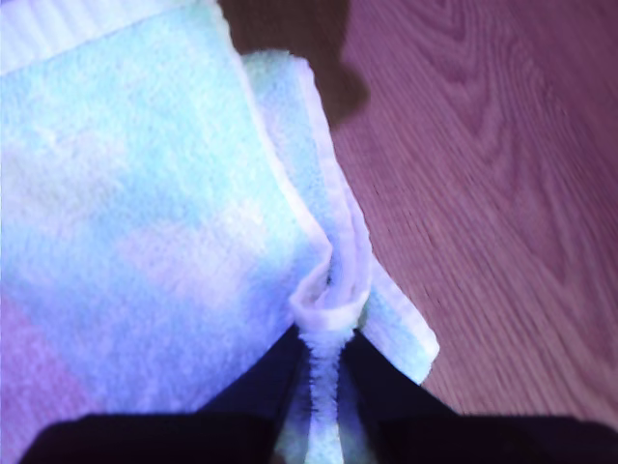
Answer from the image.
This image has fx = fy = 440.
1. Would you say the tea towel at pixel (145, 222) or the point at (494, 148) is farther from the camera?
The point at (494, 148) is more distant.
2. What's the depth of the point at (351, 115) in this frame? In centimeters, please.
18.7 centimeters or so.
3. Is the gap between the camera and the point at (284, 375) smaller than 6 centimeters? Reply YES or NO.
NO
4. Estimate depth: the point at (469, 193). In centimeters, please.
Estimated at 18.7 centimeters.
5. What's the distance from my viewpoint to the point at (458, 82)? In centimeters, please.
Around 21.3 centimeters.
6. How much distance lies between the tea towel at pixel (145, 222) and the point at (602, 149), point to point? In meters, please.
It's about 0.217 meters.
